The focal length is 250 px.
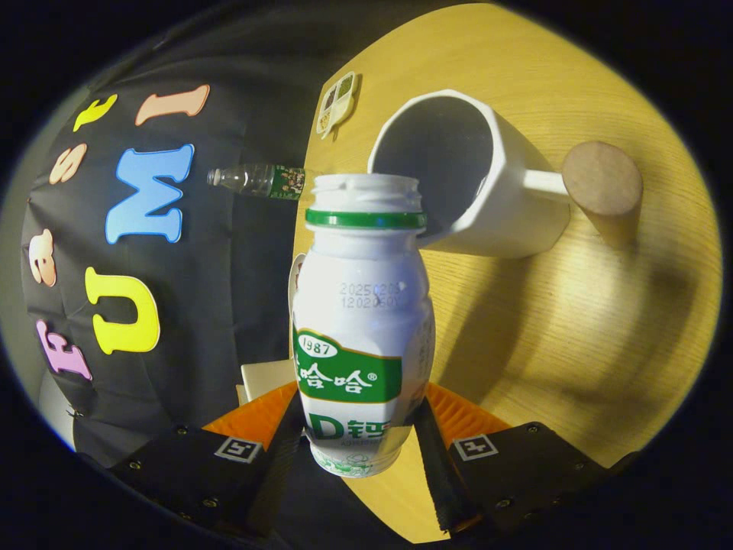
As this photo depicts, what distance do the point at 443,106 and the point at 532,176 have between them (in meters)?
0.056

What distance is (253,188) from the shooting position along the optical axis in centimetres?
34.8

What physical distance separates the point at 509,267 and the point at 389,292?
129mm

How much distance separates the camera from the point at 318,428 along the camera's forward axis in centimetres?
9.2

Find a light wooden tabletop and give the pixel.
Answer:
(591, 344)

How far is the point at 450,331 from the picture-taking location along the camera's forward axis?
0.679 ft

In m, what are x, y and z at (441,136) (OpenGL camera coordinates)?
(0.041, 0.086, -0.111)

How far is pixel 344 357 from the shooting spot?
0.250ft

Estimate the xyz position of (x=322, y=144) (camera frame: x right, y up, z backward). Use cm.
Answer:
(-9.6, 33.6, -48.4)

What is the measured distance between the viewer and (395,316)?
0.253 ft

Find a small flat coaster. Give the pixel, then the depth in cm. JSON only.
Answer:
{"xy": [337, 103], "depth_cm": 38.9}

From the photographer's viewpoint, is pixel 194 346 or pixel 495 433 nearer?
pixel 495 433

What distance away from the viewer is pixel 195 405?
60.2 cm

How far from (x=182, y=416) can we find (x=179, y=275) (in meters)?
0.597

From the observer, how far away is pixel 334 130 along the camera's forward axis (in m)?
0.427

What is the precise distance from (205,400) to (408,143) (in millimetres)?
957

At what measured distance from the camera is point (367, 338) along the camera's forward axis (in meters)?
0.075

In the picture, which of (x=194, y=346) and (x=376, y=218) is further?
(x=194, y=346)

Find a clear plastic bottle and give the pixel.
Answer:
(259, 181)

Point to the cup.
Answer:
(476, 179)

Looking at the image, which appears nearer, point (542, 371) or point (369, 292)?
point (369, 292)
